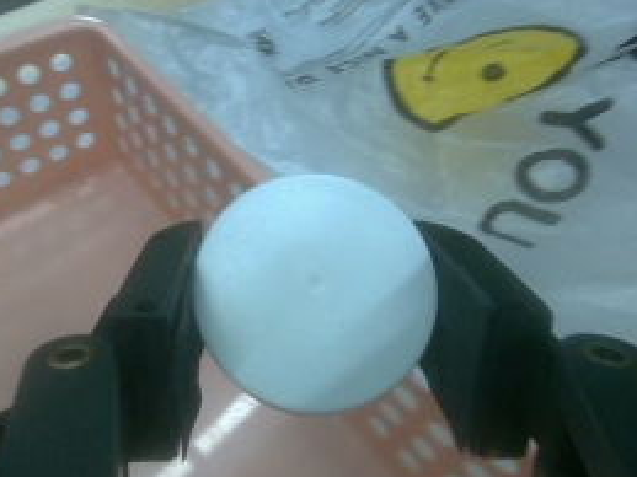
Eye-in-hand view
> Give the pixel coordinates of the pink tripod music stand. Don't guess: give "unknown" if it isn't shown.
unknown
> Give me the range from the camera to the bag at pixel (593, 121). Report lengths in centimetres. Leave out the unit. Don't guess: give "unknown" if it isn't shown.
35.0
